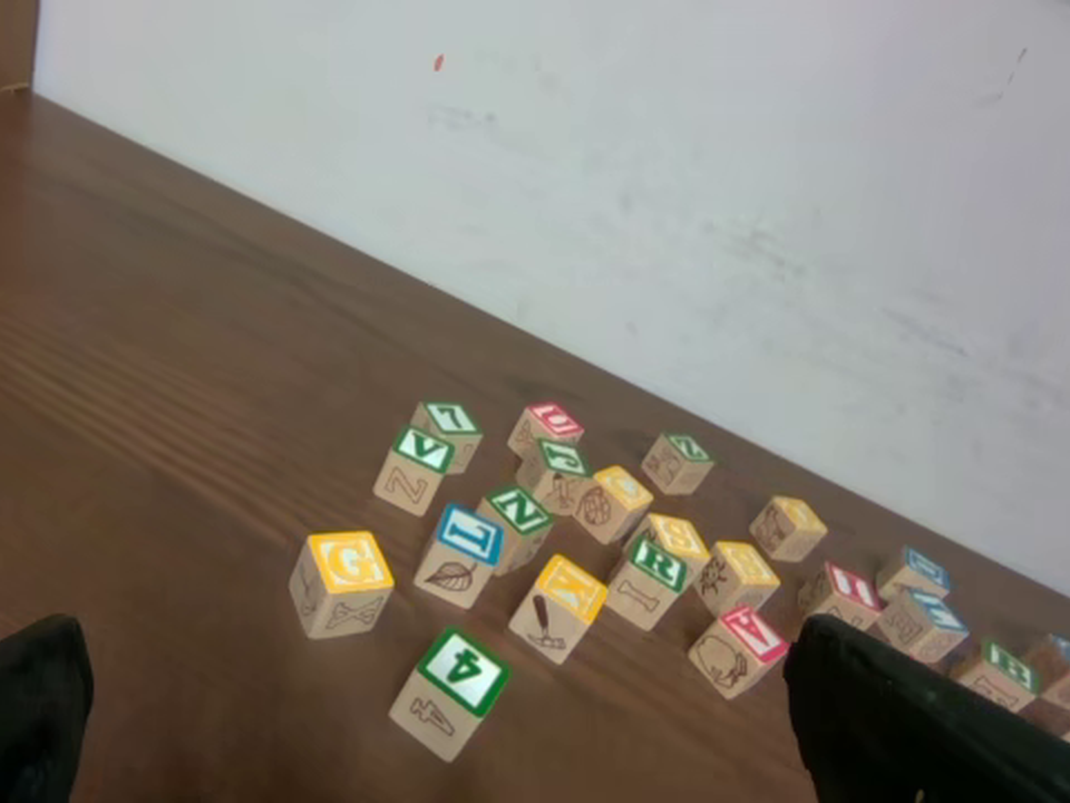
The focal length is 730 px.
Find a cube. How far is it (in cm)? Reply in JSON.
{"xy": [460, 676], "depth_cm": 26.8}
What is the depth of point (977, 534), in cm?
60.3
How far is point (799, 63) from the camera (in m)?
0.498
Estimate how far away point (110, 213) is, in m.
0.524
